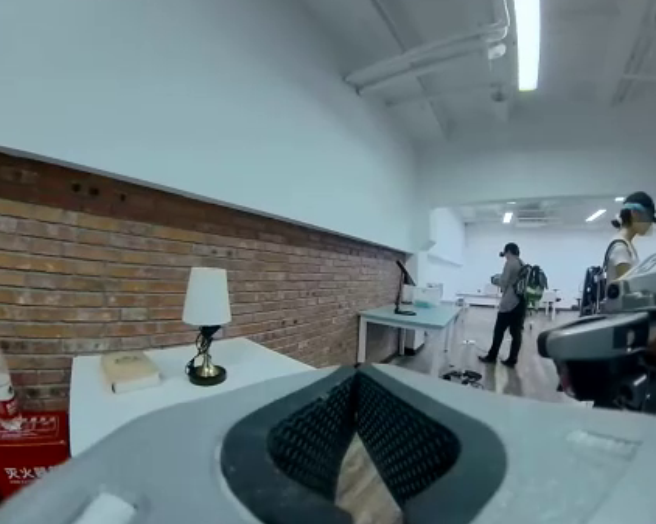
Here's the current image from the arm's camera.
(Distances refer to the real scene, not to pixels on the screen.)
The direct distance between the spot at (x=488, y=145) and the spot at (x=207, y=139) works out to 3.3 metres.
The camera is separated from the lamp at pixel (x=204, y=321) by 0.7 metres.
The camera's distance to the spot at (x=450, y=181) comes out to 2.8 metres.
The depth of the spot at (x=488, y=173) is 2.5 metres.
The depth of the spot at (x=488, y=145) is 2.5 metres.
